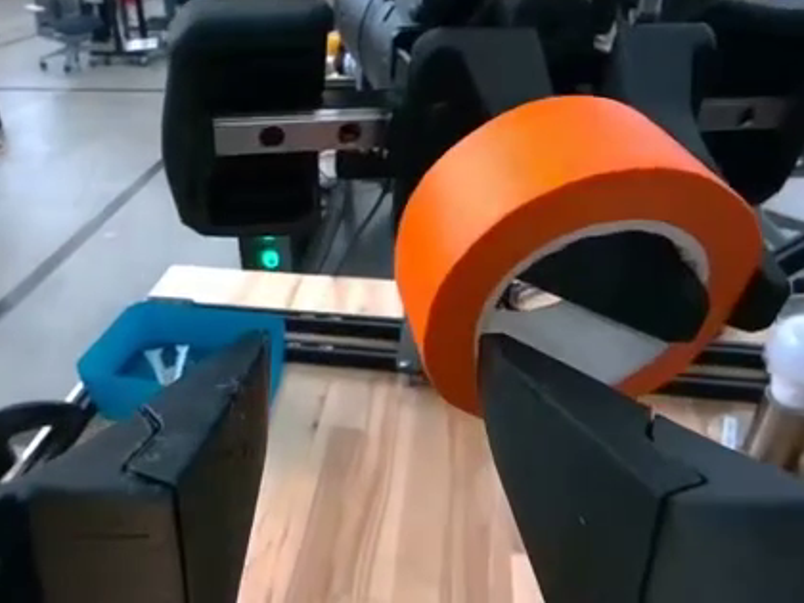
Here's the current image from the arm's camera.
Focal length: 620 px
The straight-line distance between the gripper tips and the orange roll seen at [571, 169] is 1.8 in.
